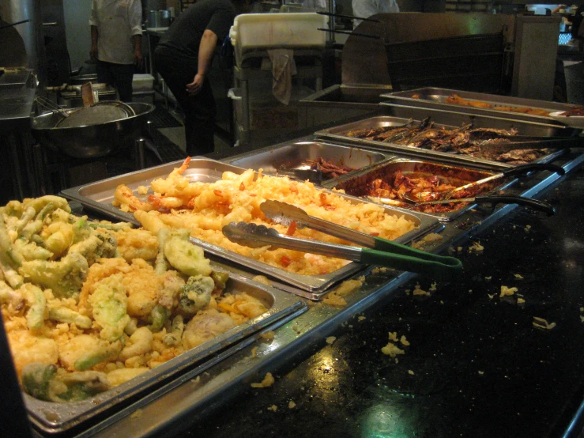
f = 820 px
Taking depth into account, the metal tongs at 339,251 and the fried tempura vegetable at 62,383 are 12.8 inches apart.
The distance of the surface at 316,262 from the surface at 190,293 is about 6.8 inches.
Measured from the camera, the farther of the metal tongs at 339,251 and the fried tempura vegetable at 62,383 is the metal tongs.
